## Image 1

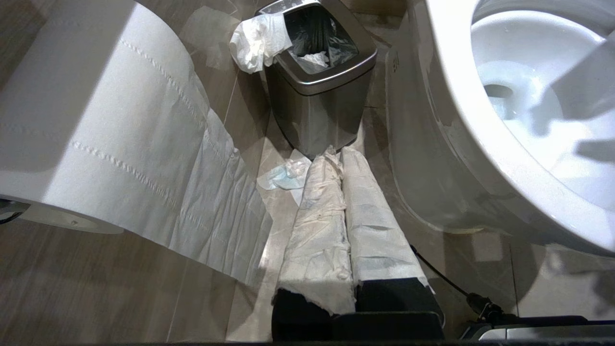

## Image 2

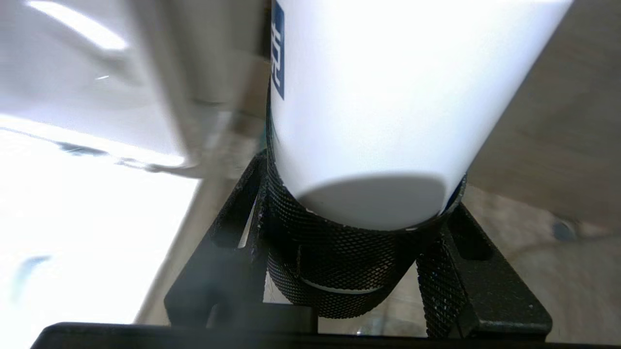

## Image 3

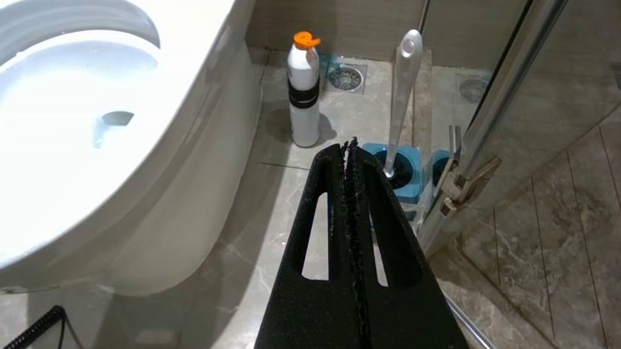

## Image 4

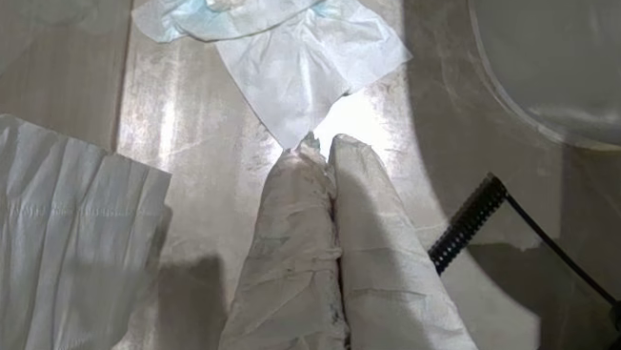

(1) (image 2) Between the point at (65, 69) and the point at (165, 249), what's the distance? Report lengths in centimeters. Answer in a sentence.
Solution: The real-world distance between the point at (65, 69) and the point at (165, 249) is approximately 18 centimetres.
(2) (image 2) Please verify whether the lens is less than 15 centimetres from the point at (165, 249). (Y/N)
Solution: N.
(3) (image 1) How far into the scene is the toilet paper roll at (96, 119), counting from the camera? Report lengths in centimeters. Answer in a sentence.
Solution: The depth of the toilet paper roll at (96, 119) is 13 centimetres.
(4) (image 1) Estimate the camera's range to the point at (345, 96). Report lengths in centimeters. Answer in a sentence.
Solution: The point at (345, 96) has a depth from the camera of 60 centimetres.
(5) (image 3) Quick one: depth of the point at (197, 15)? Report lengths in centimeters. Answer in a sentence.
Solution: The estimated depth of the point at (197, 15) from the camera is 52 centimetres.
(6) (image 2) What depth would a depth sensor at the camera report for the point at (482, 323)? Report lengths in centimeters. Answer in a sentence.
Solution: Seen from the camera, the point at (482, 323) lies at a depth of 6 centimetres.
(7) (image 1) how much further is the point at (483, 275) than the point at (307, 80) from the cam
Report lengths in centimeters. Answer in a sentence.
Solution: From the camera, the point at (483, 275) is more distant than the point at (307, 80) by 14 centimetres.
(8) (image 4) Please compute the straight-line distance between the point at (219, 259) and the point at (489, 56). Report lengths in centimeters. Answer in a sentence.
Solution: The actual distance between the point at (219, 259) and the point at (489, 56) is close to 34 centimetres.
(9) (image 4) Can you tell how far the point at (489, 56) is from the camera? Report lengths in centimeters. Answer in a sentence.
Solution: The distance between the lens and the point at (489, 56) is 65 centimetres.
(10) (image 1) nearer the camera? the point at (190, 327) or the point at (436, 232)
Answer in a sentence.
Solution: Checking the point at (190, 327) against the point at (436, 232), the one with less depth is the point at (190, 327).
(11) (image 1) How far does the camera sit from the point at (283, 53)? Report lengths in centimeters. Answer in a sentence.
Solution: Measured from the camera, the point at (283, 53) is 57 centimetres away.
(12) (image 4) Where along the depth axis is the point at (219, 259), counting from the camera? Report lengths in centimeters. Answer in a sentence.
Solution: The depth of the point at (219, 259) is 61 centimetres.
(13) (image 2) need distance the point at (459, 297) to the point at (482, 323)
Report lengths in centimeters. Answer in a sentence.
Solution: The point at (482, 323) lies at a distance from the point at (459, 297) of about 1 centimetre.
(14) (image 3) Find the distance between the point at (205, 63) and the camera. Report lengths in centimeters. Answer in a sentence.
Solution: The camera sees the point at (205, 63) at a depth of 48 centimetres.
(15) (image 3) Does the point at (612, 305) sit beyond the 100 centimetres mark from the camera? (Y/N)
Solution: N.
